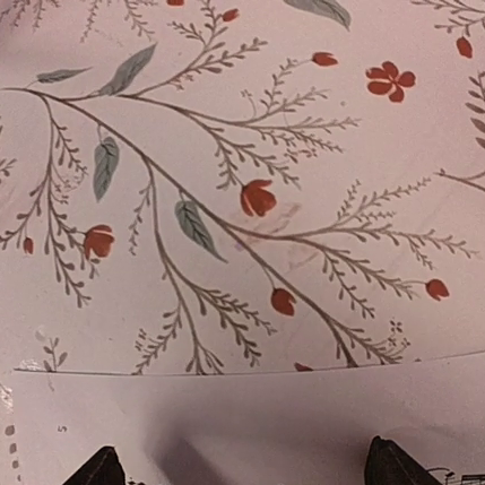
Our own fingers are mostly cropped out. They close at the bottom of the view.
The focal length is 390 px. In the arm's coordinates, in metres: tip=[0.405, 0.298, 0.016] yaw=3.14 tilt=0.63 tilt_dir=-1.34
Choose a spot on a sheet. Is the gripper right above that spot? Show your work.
Sheet: at (237, 458)
Spot straight below the gripper: (251, 457)
Gap right in the image ≈ -0.004 m
Gap up in the image ≈ -0.001 m
Image right, in the arm's axes = (cos(yaw), sin(yaw)) = (cos(3.14), sin(3.14)) = (-1.000, 0.002)
Image up, in the arm's axes = (-sin(yaw), cos(yaw)) = (-0.002, -1.000)
Move = gap right × image right + gap up × image up = -0.004 × (-1.000, 0.002) + (-0.001) × (-0.002, -1.000) = (0.004, 0.001) m
Target = tip + move = (0.405, 0.298) + (0.004, 0.001) = (0.409, 0.299) m
Length of the move = √(0.004² + 0.001²) = 0.004 m
Lined up (within 0.02 m)? 0.004 < 0.02, so yes
